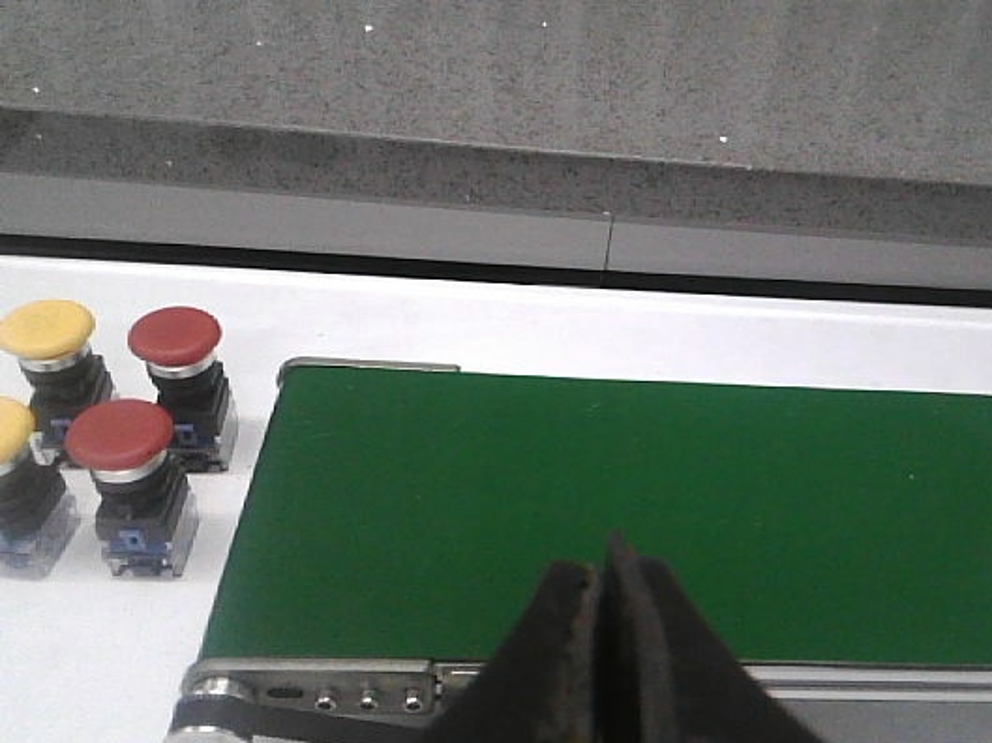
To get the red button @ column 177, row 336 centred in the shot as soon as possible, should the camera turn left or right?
Left
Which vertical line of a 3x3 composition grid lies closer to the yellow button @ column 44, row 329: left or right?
Left
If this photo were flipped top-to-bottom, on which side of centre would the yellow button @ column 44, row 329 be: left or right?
Left
